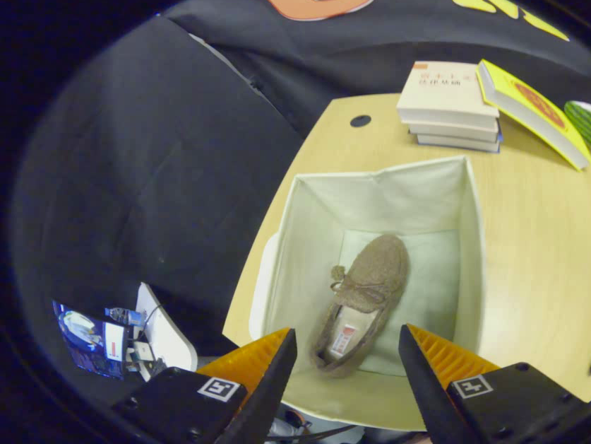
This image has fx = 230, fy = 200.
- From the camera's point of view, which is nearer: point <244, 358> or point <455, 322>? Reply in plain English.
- Of the two, point <244, 358> and point <455, 322>, the one nearest the camera is point <244, 358>.
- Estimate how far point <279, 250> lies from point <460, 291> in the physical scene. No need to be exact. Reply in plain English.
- Point <279, 250> lies at a distance from point <460, 291> of about 23 cm.
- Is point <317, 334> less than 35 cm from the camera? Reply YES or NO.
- YES.
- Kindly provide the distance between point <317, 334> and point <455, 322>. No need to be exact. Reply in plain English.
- The distance from point <317, 334> to point <455, 322> is 18 cm.
